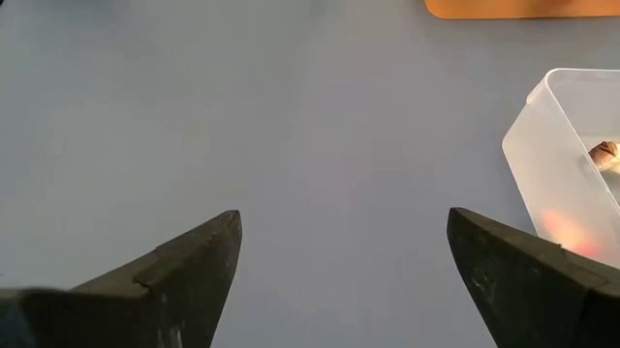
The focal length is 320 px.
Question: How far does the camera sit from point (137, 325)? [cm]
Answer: 5.4 centimeters

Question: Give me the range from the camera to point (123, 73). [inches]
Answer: 11.3 inches

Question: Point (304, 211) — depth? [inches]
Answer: 9.0 inches

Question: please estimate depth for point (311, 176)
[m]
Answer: 0.243 meters

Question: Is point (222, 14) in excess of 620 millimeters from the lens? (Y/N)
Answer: N

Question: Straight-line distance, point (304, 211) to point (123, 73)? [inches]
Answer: 8.5 inches

